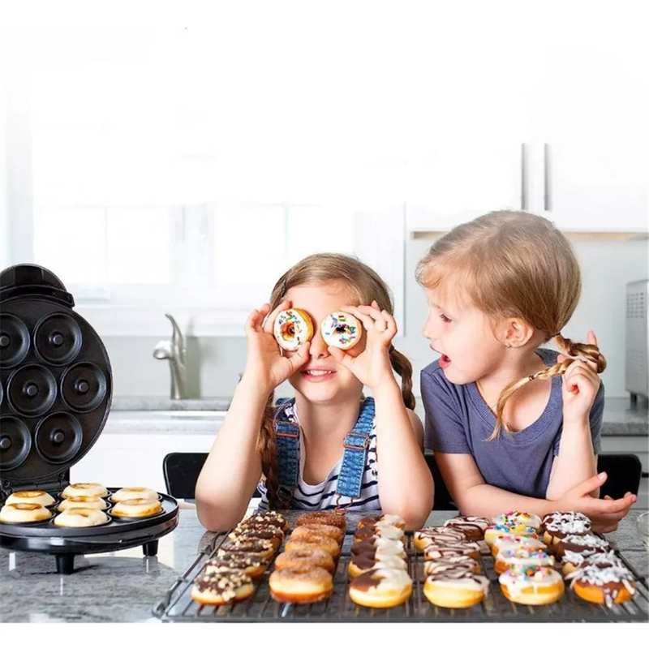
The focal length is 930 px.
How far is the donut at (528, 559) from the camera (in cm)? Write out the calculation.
Opposite edges: (494, 564), (554, 556)
Actual span ≈ 7.5 cm
Span in the image = √((554 - 494)² + (564 - 556)²) = 61 px
Depth = focal length × actual span / span in the image = 930 × 7.5 / 61 = 114.3 cm
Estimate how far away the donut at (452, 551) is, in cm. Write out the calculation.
Opposite edges: (423, 551), (480, 550)
Actual span ≈ 7.4 cm
Span in the image = √((480 - 423)² + (551 - 550)²) = 57 px
Depth = focal length × actual span / span in the image = 930 × 7.4 / 57 = 120.7 cm
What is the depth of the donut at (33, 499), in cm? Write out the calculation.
Opposite edges: (7, 498), (55, 500)
Actual span ≈ 7.2 cm
Span in the image = √((55 - 7)² + (500 - 498)²) = 48 px
Depth = focal length × actual span / span in the image = 930 × 7.2 / 48 = 139.5 cm
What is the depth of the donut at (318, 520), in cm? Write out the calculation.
Opposite edges: (297, 518), (346, 522)
Actual span ≈ 7.4 cm
Span in the image = √((346 - 297)² + (522 - 518)²) = 49 px
Depth = focal length × actual span / span in the image = 930 × 7.4 / 49 = 140.4 cm
